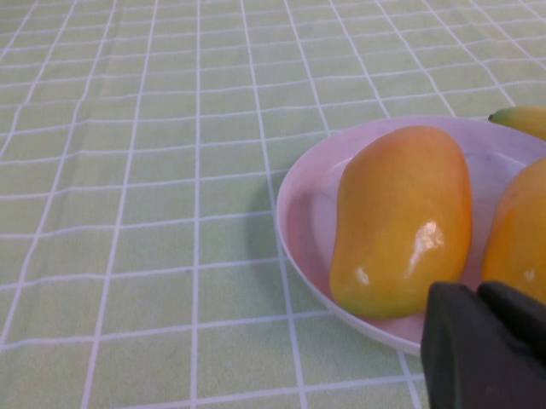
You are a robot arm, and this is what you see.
### Give the pixel coordinates of a mango.
(402, 218)

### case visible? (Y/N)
N.

